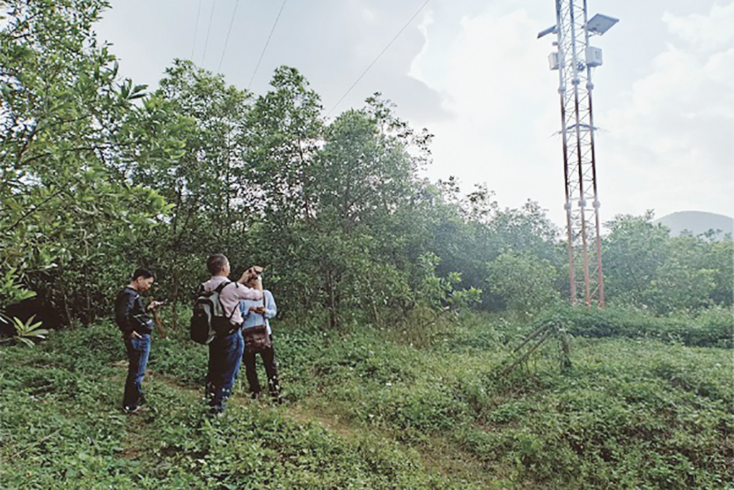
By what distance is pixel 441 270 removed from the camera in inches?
637

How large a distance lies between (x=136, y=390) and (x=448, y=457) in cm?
325

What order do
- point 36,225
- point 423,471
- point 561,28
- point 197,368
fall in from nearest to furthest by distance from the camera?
point 36,225, point 423,471, point 197,368, point 561,28

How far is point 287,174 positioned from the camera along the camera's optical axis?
995cm

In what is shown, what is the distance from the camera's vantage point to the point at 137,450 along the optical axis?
156 inches

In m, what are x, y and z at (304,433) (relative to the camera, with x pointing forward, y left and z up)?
(4.32, 0.57, -1.72)

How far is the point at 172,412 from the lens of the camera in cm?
470

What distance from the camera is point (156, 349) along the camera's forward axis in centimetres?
816

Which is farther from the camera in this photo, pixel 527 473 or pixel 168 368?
pixel 168 368

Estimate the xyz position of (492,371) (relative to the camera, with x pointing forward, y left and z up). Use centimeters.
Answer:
(675, -178, -179)

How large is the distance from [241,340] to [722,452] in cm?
466

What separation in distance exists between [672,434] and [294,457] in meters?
3.66

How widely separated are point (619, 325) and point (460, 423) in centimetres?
687

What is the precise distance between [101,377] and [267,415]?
3.16 meters

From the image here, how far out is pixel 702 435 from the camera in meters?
4.58

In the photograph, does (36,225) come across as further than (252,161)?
No

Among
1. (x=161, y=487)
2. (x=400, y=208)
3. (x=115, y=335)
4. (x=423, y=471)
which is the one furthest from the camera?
(x=400, y=208)

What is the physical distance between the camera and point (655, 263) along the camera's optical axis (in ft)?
50.0

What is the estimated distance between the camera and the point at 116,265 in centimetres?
951

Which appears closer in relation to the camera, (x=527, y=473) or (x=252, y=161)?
(x=527, y=473)

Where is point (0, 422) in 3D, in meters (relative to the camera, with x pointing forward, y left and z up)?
(4.02, 3.10, -1.50)

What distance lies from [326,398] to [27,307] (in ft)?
31.6

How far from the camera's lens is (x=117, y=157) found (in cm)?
307
